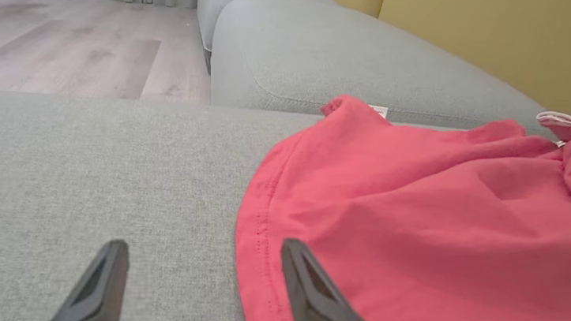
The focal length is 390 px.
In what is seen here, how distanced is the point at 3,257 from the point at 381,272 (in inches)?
7.36

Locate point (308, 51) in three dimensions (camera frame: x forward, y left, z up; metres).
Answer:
(0.763, -0.036, 0.195)

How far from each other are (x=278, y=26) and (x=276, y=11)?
20.9 cm

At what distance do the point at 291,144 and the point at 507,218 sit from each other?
13.9 cm

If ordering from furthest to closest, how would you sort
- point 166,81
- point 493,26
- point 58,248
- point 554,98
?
point 166,81 → point 493,26 → point 554,98 → point 58,248

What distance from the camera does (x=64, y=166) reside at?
9.26 inches

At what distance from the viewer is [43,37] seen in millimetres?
1885

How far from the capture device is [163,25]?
8.460 ft

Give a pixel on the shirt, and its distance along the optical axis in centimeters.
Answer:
[471,235], 20.9 centimeters

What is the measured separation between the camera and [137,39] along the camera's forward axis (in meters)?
2.139

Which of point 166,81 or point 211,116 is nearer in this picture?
point 211,116

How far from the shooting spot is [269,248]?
195mm

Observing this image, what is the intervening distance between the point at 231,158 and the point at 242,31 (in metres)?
0.788

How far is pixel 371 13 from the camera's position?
171.3cm

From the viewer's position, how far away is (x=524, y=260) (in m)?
0.205

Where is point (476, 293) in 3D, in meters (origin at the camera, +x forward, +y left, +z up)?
(0.202, -0.092, -0.065)

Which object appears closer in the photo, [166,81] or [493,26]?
[493,26]

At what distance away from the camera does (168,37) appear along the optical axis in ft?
7.612
